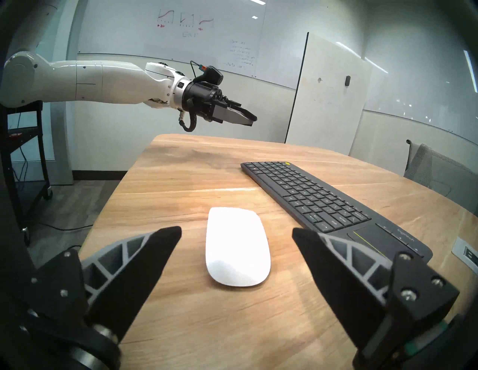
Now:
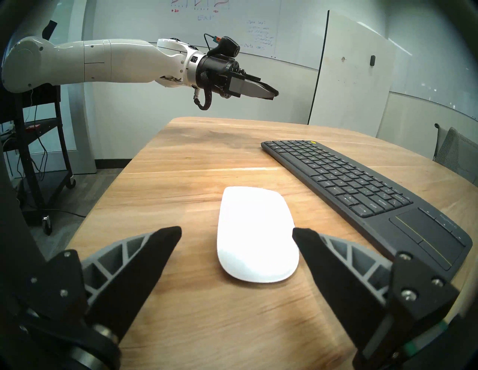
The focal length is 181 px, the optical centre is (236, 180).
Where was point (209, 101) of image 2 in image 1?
[193, 124]
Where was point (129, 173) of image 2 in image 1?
[120, 194]
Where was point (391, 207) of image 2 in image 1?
[350, 223]
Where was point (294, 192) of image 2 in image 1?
[268, 211]
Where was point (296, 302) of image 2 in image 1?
[267, 301]
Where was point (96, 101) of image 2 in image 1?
[77, 111]
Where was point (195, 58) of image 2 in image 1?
[182, 84]
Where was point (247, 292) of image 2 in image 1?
[230, 294]
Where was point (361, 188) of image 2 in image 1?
[325, 206]
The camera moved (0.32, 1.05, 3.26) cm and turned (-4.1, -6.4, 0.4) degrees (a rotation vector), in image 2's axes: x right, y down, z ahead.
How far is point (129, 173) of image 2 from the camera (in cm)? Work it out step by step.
Match in image 1: (120, 194)
Lens distortion: too large to triangulate
Depth by eye ≈ 21.7 cm
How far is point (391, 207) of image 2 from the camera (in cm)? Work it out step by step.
Match in image 1: (350, 223)
Lens distortion: too large to triangulate
Depth by eye ≈ 17.4 cm
